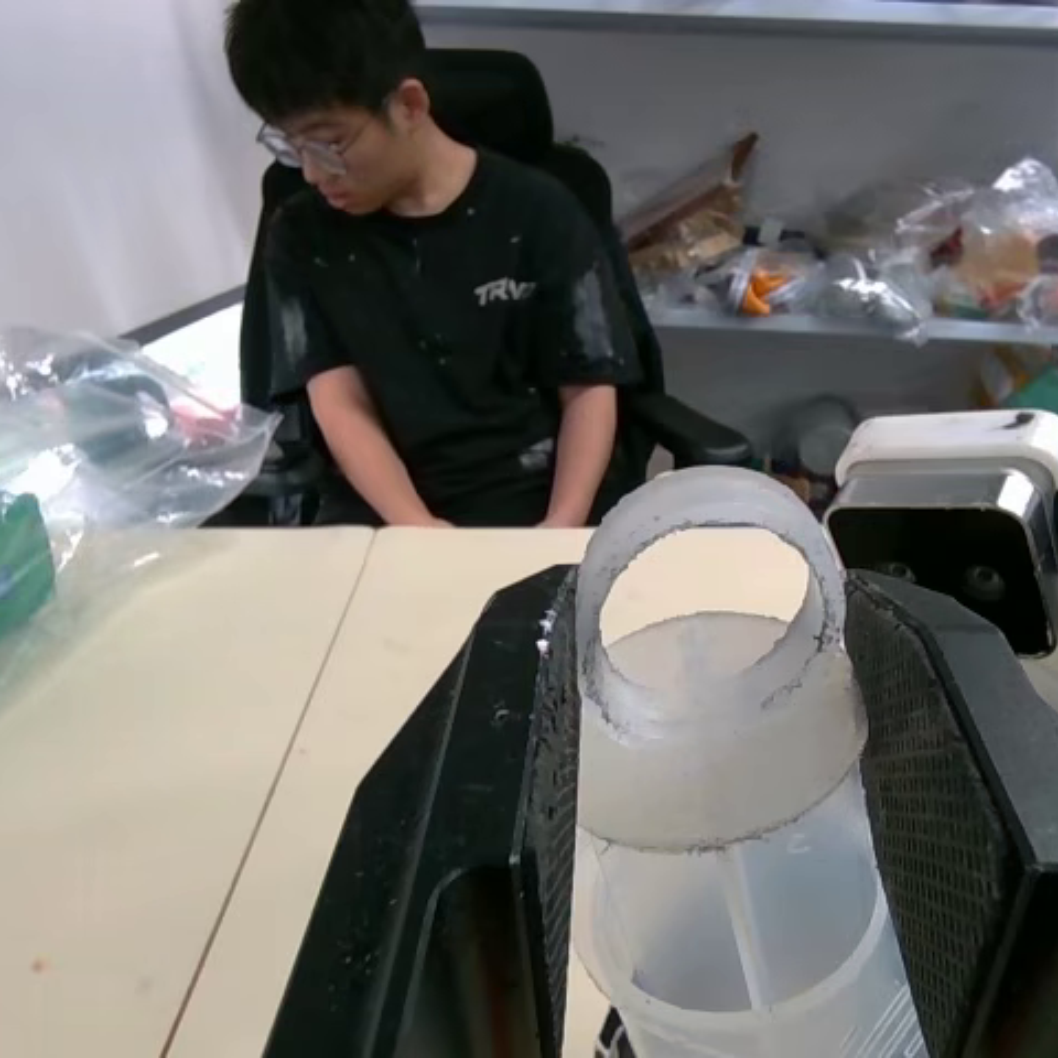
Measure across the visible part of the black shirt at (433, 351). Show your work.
Actual span ≈ 43.5 cm
Edge pixels: (275, 386), (622, 310)
Span in pixels = √((622 − 275)² + (386 − 310)²) = 355 px
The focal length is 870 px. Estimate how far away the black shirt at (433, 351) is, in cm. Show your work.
Depth = focal length × actual span / span in pixels = 870 × 43.5 / 355 = 106.6 cm
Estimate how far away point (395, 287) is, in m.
1.01
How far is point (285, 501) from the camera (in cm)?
98.0
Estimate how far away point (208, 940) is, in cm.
32.6
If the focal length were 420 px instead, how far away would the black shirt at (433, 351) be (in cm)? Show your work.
Depth = focal length × actual span / span in pixels = 420 × 43.5 / 355 = 51.5 cm
